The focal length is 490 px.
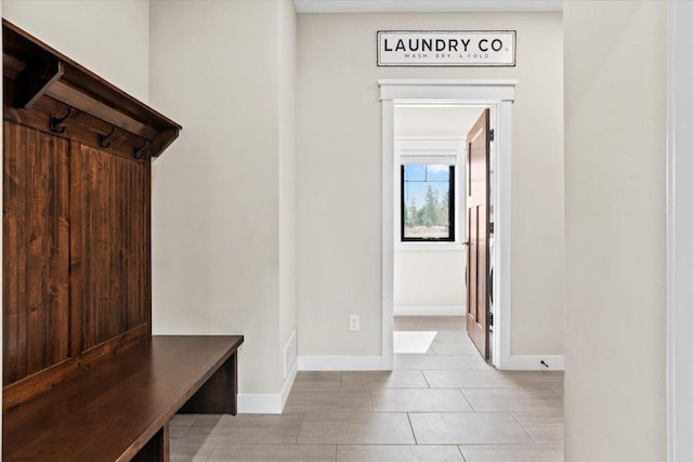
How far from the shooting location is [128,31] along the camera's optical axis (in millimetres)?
2600

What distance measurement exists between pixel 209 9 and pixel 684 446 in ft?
9.55

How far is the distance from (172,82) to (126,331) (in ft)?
4.63

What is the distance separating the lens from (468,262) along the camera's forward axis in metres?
4.73

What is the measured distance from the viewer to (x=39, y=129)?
5.91ft

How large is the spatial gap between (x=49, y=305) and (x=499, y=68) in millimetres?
3231

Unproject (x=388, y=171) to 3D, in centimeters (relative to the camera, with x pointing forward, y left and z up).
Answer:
(364, -31, 44)

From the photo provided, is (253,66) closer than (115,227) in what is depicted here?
No

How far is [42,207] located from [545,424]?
258 cm

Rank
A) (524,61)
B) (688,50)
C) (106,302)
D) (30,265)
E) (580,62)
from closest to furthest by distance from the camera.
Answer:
(688,50) < (580,62) < (30,265) < (106,302) < (524,61)

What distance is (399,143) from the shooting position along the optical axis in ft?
19.6

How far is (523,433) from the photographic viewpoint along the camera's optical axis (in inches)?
99.2

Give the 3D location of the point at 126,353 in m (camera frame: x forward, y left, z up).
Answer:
(2.41, 1.08, -0.60)

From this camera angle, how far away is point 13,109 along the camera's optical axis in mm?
1642

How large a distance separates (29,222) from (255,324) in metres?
1.36

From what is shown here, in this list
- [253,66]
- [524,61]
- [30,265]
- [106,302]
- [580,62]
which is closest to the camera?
[580,62]

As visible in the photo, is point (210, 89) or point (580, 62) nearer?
point (580, 62)

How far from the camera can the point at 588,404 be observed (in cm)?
141

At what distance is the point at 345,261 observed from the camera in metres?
3.66

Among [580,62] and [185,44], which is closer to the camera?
[580,62]

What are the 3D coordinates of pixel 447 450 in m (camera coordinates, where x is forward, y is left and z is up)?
(2.31, -0.47, -1.03)

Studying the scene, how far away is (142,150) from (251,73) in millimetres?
755

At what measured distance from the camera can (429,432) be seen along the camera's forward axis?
2.52 meters
